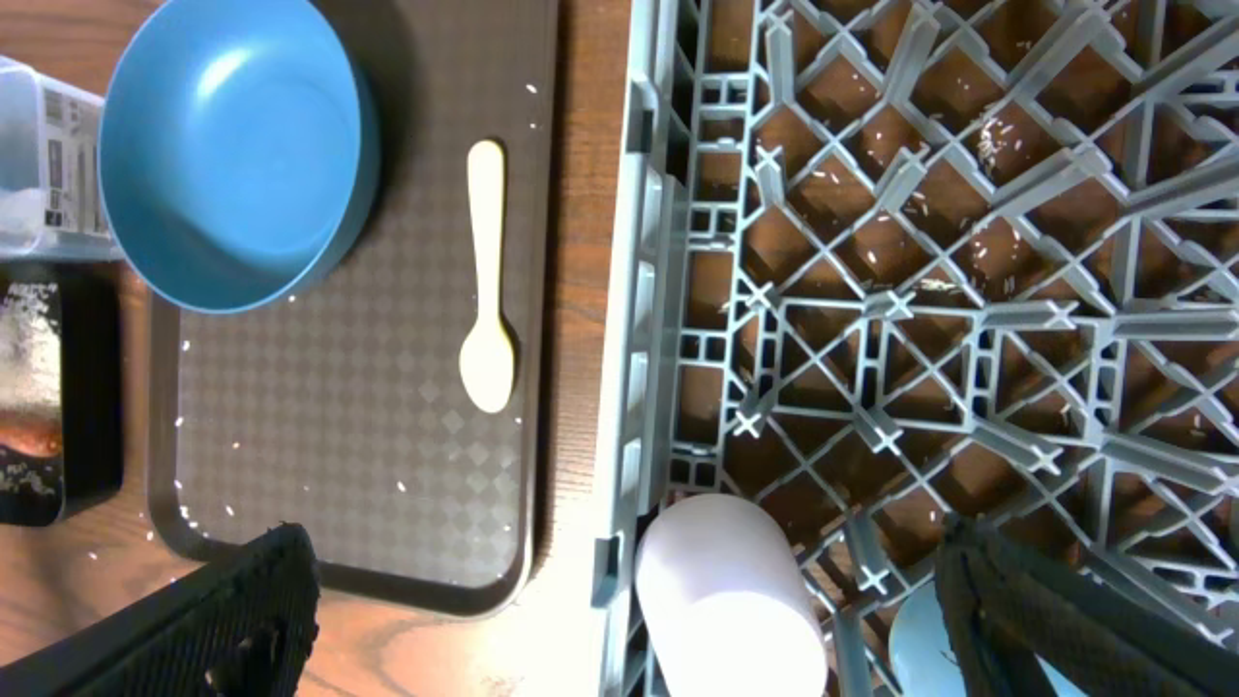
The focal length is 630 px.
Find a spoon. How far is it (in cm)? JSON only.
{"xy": [488, 359], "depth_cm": 37.4}
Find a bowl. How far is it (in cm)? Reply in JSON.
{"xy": [239, 132], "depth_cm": 42.6}
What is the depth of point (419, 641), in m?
0.40
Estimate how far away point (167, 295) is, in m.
0.39
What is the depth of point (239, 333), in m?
0.43
